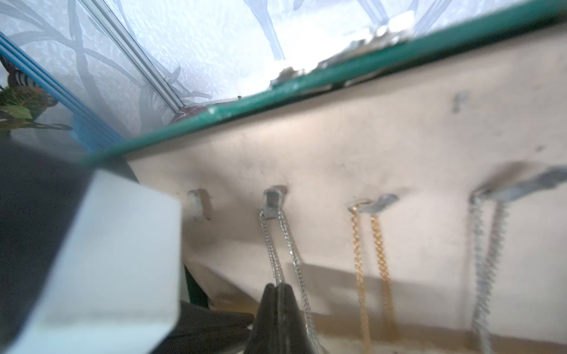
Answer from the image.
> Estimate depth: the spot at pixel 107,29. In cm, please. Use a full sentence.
The spot at pixel 107,29 is at a depth of 48.6 cm.
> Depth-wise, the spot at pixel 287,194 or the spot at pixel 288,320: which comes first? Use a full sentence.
Checking the spot at pixel 287,194 against the spot at pixel 288,320, the one with less depth is the spot at pixel 288,320.
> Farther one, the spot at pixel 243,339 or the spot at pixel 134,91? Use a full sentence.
Of the spot at pixel 243,339 and the spot at pixel 134,91, the one sitting further away is the spot at pixel 134,91.
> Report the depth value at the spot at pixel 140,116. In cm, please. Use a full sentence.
In camera coordinates, the spot at pixel 140,116 has a depth of 57.5 cm.
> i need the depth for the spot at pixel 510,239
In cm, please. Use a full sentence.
The distance between the lens and the spot at pixel 510,239 is 7.4 cm.
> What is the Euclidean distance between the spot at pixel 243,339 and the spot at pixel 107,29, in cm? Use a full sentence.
The spot at pixel 243,339 and the spot at pixel 107,29 sit about 69.0 cm from each other.
